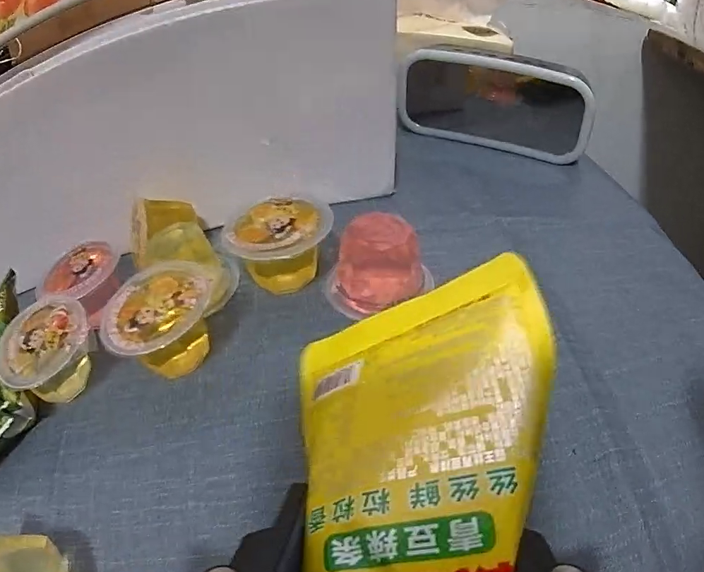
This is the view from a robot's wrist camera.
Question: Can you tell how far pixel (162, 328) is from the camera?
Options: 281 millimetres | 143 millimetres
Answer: 143 millimetres

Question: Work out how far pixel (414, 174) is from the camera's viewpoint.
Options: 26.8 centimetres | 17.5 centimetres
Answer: 26.8 centimetres

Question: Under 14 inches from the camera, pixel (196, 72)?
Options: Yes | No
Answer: Yes

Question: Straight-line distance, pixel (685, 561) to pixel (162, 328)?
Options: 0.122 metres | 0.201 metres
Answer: 0.201 metres

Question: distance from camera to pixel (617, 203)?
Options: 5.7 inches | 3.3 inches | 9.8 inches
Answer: 9.8 inches

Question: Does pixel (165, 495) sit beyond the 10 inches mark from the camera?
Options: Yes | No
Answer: No

